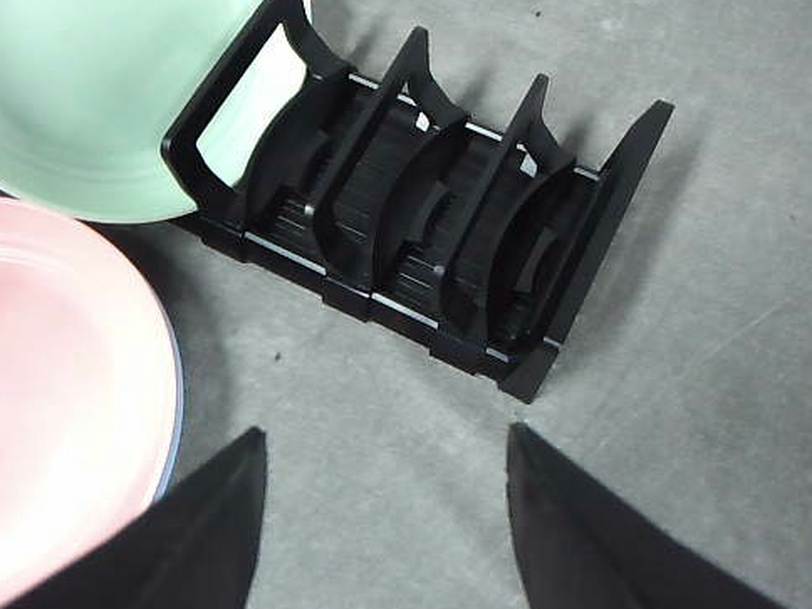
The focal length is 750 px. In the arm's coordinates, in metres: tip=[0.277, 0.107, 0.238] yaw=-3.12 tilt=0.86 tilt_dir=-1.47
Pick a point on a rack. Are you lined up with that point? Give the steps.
Rack: pixel (420, 222)
Spot straight below the gripper: (422, 584)
Offset right in the picture ≈ 0.002 m
Offset up in the picture ≈ 0.157 m
Picture right, in the arm's axes = (cos(yaw), sin(yaw)) = (cos(-3.12), sin(-3.12)) = (-1.000, -0.022)
Picture up, in the arm's axes = (-sin(yaw), cos(yaw)) = (0.022, -1.000)
Move = offset right × picture right + offset up × picture up = 0.002 × (-1.000, -0.022) + 0.157 × (0.022, -1.000) = (0.001, -0.157) m
Goal = tip + move = (0.277, 0.107) + (0.001, -0.157) = (0.278, -0.050) m
Distance to move = √(0.001² + (-0.157)²) = 0.157 m
Lined up (within 0.02 m)? 0.157 ≥ 0.02, so no
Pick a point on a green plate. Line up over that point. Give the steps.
Green plate: pixel (51, 20)
Spot straight below the gripper: (422, 584)
Offset right in the picture ≈ -0.155 m
Offset up in the picture ≈ 0.216 m
Picture right, in the arm's axes = (cos(yaw), sin(yaw)) = (cos(-3.12), sin(-3.12)) = (-1.000, -0.022)
Picture up, in the arm's axes = (-sin(yaw), cos(yaw)) = (0.022, -1.000)
Move = offset right × picture right + offset up × picture up = -0.155 × (-1.000, -0.022) + 0.216 × (0.022, -1.000) = (0.160, -0.213) m
Goal = tip + move = (0.277, 0.107) + (0.160, -0.213) = (0.437, -0.106) m
Distance to move = √(0.160² + (-0.213)²) = 0.266 m
Already lined up (within 0.02 m)? 0.266 ≥ 0.02, so no
